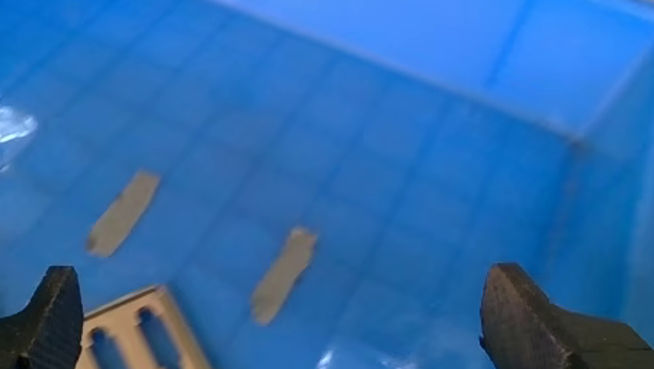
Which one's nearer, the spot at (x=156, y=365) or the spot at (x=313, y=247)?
the spot at (x=156, y=365)

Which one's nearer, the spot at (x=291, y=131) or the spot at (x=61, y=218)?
the spot at (x=61, y=218)

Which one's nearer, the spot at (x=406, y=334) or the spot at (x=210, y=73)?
the spot at (x=406, y=334)

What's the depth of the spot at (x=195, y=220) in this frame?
10.5 inches

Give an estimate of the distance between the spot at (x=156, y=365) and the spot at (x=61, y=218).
3.3 inches

